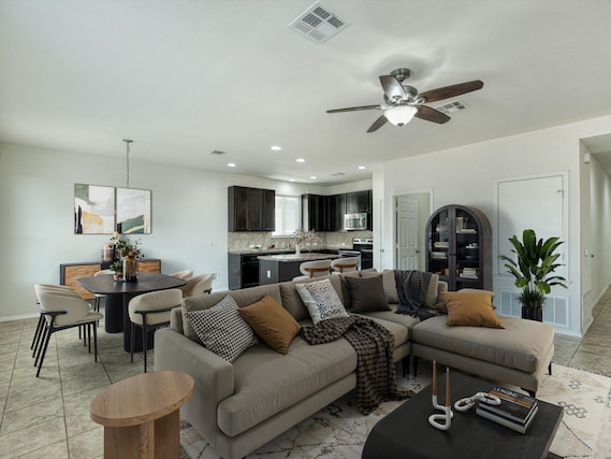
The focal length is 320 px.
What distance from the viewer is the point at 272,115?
12.7 feet

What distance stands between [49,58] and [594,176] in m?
7.56

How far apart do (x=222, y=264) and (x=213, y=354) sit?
5582 mm

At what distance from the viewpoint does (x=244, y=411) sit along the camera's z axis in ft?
5.90

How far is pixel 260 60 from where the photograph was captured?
2.65 metres

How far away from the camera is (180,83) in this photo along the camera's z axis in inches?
121

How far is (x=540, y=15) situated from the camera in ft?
6.68

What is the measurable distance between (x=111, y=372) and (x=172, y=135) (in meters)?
3.10

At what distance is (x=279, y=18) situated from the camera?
2135 millimetres

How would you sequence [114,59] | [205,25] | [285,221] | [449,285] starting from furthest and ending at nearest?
[285,221], [449,285], [114,59], [205,25]

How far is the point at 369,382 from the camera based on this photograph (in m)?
2.55

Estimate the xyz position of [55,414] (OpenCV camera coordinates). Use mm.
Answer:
(-1891, 1400, 2532)

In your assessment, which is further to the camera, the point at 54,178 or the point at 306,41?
the point at 54,178

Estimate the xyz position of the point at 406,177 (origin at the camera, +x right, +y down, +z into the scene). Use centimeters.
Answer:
(188, -95, 593)

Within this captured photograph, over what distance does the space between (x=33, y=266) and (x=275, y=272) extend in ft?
12.7

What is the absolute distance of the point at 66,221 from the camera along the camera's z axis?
5.63m

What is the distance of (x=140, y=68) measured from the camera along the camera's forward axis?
9.19 ft

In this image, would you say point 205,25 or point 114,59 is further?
point 114,59

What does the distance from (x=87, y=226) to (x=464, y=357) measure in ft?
20.1

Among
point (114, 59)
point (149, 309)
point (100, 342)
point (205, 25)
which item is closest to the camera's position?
point (205, 25)

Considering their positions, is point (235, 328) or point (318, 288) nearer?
point (235, 328)

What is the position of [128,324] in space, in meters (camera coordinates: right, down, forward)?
(-2.00, 1.07, 3.76)

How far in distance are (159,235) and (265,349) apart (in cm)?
495
